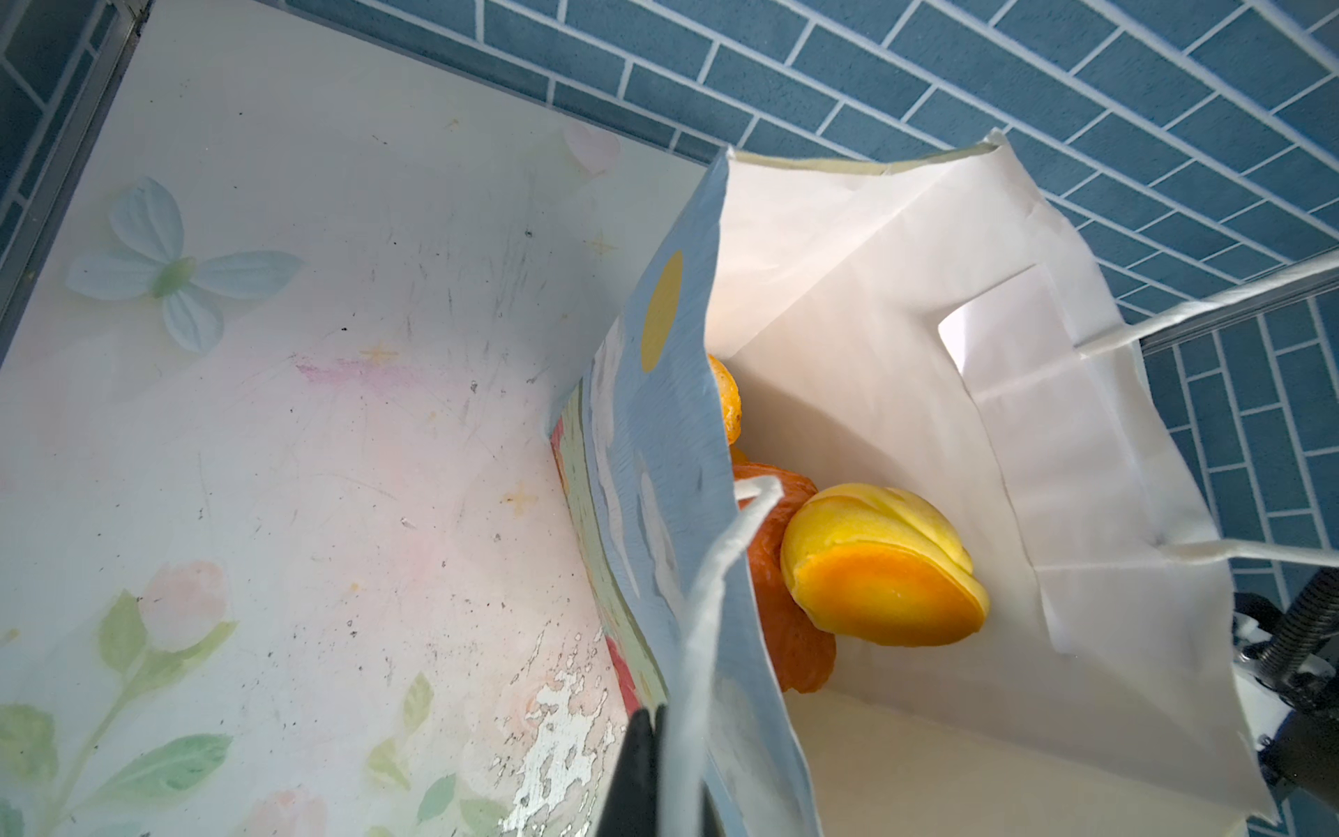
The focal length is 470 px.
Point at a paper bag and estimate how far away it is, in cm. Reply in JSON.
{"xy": [895, 298], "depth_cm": 18.2}
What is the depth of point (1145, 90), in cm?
39.8
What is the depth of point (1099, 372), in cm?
14.0
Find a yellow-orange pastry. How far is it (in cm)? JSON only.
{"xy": [876, 562], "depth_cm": 18.5}
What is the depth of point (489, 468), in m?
0.343
